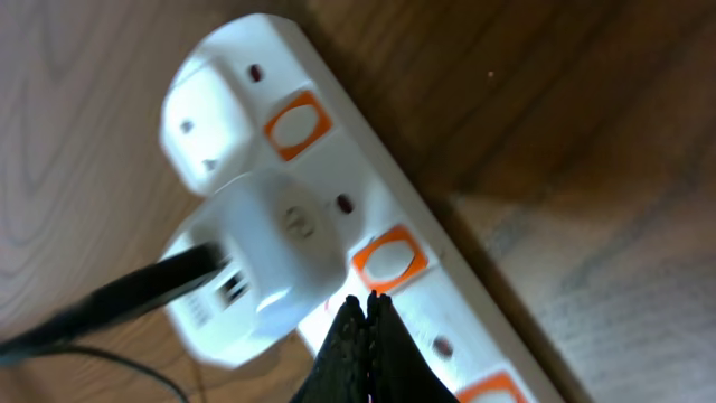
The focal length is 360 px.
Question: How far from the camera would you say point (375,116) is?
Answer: The camera is 13.3 cm from point (375,116).

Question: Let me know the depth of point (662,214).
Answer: The depth is 9.7 cm.

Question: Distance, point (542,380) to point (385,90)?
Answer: It's about 11.2 cm.

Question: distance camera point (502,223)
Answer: That's 11.9 cm.

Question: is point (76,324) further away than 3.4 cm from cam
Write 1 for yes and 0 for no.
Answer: 1

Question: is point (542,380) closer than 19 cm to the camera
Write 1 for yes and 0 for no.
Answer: 1

